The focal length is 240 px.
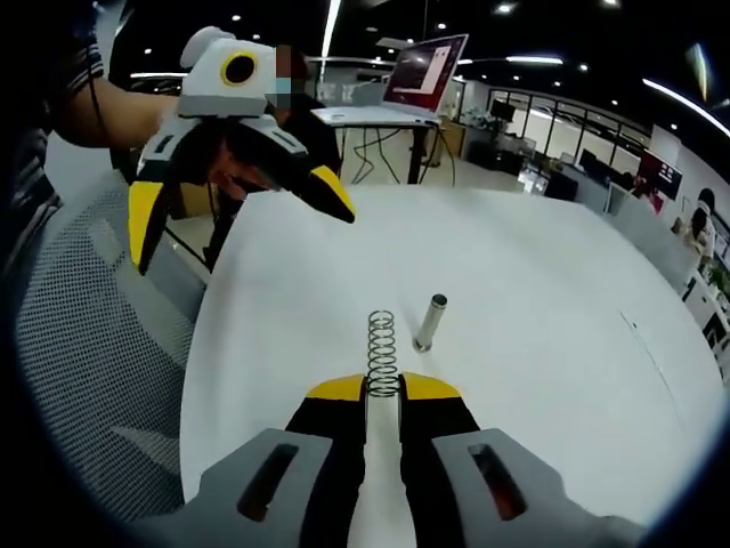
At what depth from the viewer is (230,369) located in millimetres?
162

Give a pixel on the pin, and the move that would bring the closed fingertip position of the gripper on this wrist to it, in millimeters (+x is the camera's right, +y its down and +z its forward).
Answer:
(430, 323), offset (38, -21, 53)

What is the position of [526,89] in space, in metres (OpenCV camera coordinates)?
(3.564, -4.259, 3.638)

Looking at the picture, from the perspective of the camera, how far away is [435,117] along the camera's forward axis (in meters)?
0.451

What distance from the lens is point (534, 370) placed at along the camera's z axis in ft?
0.590

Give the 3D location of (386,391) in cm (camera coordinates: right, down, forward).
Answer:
(0.6, 6.3, 11.4)

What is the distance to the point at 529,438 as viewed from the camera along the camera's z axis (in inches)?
5.02

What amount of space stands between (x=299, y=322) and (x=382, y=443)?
12.7 centimetres

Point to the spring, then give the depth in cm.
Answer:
(382, 338), 20.3 cm

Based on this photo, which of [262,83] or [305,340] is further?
[305,340]

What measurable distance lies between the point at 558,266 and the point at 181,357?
0.528 m

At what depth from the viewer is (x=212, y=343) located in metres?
0.177

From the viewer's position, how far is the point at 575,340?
20.5cm

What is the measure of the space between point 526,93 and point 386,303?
649.1 centimetres

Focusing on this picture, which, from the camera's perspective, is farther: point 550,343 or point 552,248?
point 552,248

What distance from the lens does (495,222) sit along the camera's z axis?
16.58 inches

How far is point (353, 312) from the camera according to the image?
8.89 inches

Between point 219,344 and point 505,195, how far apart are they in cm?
68.9

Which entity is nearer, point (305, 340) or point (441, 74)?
point (305, 340)
